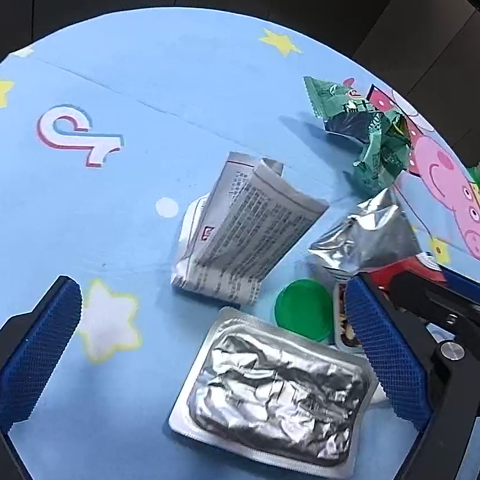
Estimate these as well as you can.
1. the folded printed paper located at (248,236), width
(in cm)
4.3 cm
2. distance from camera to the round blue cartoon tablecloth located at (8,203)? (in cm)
16.5 cm
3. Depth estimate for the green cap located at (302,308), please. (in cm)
18.4 cm
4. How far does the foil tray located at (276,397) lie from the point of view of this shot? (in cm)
14.2 cm
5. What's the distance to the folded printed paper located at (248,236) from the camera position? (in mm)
153 mm
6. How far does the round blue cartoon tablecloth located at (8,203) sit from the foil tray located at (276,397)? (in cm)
16.8 cm
